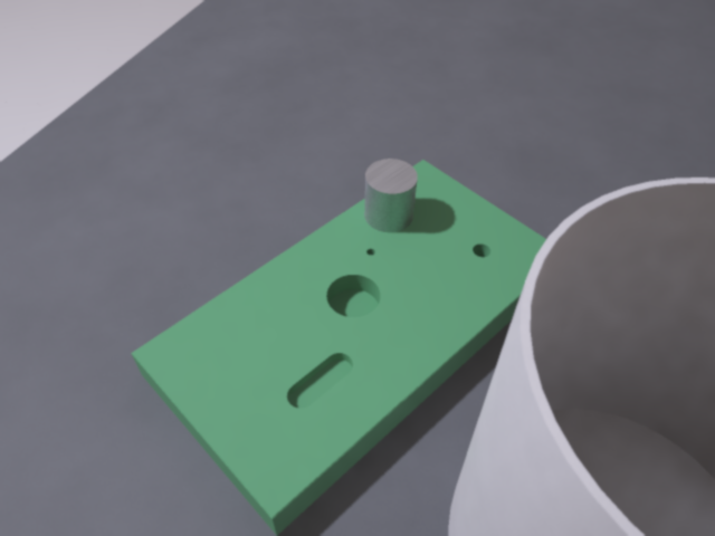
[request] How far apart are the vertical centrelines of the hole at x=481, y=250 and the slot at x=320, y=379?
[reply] 11.7 centimetres
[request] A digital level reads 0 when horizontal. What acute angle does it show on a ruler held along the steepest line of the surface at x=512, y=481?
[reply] 90°
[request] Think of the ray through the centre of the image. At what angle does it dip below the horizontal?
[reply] 50°
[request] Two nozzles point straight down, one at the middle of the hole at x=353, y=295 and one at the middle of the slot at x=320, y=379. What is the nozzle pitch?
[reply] 5.2 centimetres
